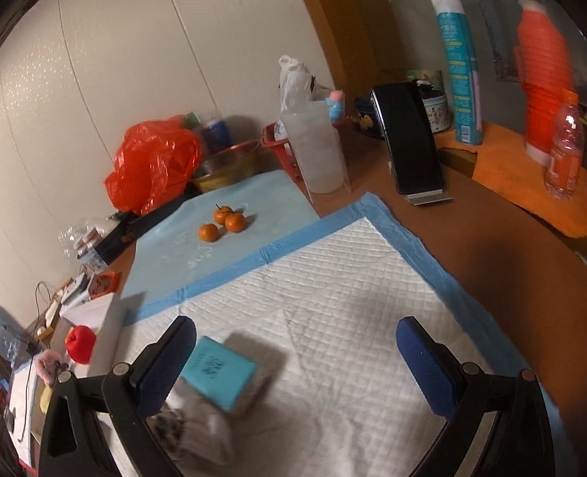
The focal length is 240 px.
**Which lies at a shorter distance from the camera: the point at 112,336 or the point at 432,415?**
The nearer one is the point at 432,415.

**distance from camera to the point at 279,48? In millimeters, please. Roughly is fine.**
Roughly 574 mm from the viewpoint.

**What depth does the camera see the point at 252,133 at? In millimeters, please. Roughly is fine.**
707 mm or so.

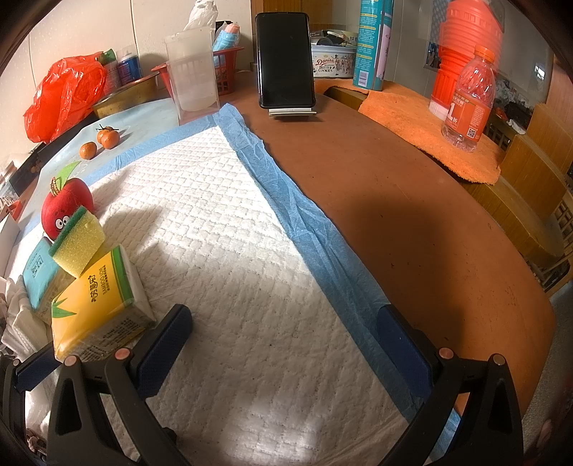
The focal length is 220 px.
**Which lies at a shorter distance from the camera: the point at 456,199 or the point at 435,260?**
The nearer one is the point at 435,260.

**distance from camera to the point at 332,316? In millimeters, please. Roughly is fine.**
Roughly 111 mm from the viewpoint.

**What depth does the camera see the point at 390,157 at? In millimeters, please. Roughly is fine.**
201 mm or so.

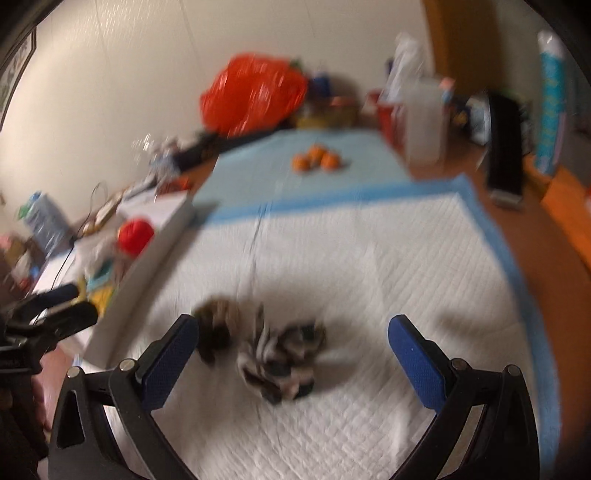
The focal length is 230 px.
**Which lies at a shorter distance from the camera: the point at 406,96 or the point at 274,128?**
The nearer one is the point at 406,96.

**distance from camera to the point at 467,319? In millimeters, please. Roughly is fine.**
Roughly 143 mm from the viewpoint.

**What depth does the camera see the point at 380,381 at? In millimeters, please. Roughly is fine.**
134 mm or so.

